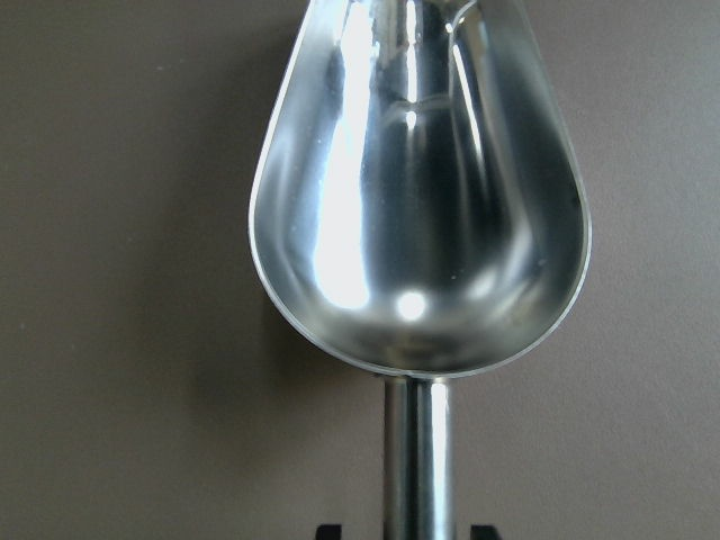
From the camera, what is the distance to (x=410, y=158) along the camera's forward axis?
0.537 ft

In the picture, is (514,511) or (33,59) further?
(33,59)

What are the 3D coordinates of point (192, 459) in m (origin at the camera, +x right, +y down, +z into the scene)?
(-0.057, 0.065, 0.177)

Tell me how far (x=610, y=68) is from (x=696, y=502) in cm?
16.0

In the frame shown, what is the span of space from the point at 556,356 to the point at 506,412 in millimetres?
27

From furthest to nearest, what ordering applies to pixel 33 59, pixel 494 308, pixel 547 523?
pixel 33 59 → pixel 547 523 → pixel 494 308

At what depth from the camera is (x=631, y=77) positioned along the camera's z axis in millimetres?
199

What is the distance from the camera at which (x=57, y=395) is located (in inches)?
7.08

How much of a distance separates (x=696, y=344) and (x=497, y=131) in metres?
0.106

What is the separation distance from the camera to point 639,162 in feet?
0.637

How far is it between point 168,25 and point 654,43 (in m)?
0.188

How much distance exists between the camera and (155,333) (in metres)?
0.183

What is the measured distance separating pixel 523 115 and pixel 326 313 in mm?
92

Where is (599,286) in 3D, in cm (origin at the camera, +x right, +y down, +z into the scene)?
(8.6, 0.6, 18.7)

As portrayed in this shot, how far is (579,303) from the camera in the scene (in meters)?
0.187

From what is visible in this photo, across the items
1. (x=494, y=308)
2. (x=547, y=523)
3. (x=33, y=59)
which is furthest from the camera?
(x=33, y=59)

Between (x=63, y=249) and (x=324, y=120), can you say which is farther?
(x=63, y=249)

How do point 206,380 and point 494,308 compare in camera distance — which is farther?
point 206,380

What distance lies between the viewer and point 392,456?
0.402 ft

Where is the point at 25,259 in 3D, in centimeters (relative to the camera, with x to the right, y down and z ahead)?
(-12.1, -0.3, 18.6)

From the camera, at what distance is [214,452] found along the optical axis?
0.178 meters

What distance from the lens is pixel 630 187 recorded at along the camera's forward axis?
0.193 m

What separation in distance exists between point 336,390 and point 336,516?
42 millimetres
